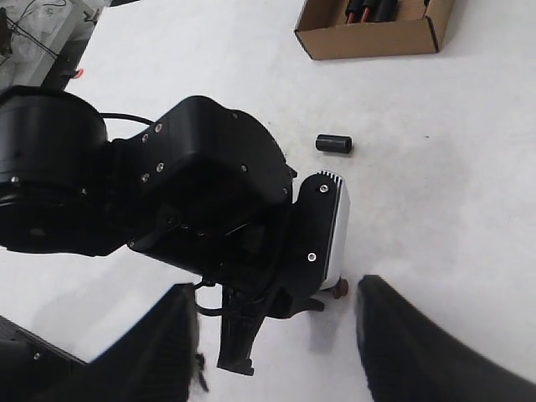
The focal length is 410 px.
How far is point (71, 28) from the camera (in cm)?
246.5
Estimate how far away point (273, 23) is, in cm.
56.7
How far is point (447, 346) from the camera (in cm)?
7.5
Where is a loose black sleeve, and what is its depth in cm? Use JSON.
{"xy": [334, 145], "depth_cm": 41.8}
